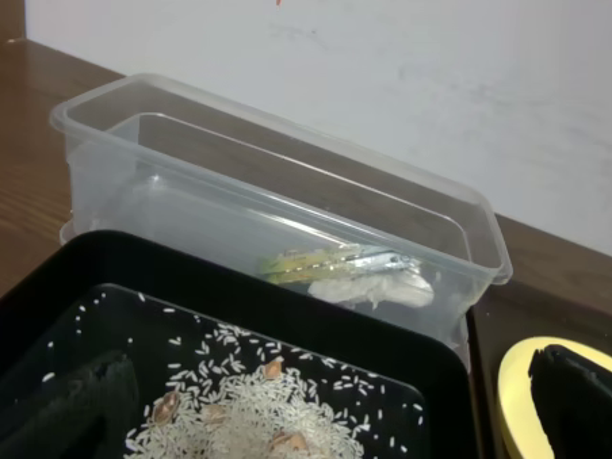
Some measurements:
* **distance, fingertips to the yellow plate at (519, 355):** 30.1 cm
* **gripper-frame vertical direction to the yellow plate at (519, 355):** down
